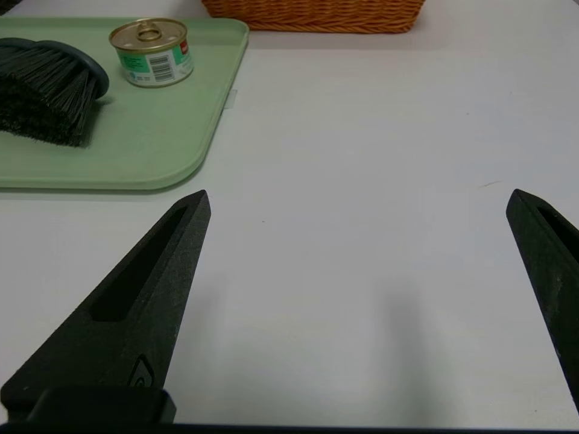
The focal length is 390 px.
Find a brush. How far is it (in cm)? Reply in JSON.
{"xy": [21, 86], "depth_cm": 26.2}
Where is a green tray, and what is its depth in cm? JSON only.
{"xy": [155, 125], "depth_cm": 30.8}
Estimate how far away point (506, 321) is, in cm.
19.7
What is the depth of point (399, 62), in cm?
38.8
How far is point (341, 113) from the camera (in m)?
0.325
